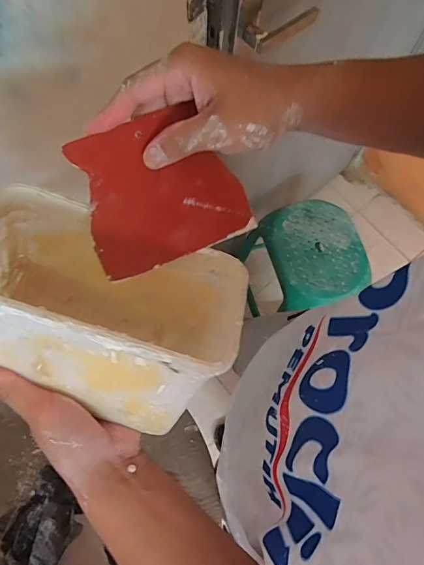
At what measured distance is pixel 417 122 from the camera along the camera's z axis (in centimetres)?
33.8

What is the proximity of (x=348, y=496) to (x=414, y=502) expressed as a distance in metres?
0.047

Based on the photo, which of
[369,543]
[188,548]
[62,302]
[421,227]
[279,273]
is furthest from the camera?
[421,227]

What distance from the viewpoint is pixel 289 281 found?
1086mm

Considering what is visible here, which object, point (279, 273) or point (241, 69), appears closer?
point (241, 69)

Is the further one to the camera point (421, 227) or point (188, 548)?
point (421, 227)

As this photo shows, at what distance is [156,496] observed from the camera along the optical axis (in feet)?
1.041

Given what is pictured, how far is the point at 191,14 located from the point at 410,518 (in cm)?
61.5

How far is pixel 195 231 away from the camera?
31.3 cm

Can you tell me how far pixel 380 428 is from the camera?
0.226 meters

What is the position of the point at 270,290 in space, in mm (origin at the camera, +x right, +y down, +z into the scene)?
(230, 30, 1567)

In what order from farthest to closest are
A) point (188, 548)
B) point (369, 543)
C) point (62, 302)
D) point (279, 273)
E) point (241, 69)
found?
1. point (279, 273)
2. point (62, 302)
3. point (188, 548)
4. point (241, 69)
5. point (369, 543)

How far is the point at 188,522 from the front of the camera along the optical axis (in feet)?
1.043

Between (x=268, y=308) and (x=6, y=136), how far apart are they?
3.985ft

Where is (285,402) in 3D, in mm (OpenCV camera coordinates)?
(61, 99, 329)

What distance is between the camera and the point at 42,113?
1.651 ft

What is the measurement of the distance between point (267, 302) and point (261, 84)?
133.4cm

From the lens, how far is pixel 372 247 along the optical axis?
1662 mm

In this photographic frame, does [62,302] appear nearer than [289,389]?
No

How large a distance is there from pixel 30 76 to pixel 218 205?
0.311 meters

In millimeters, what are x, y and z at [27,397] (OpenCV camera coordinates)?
(-139, 87, 299)

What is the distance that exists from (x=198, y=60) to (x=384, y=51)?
1.240 meters

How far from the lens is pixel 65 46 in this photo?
0.459m
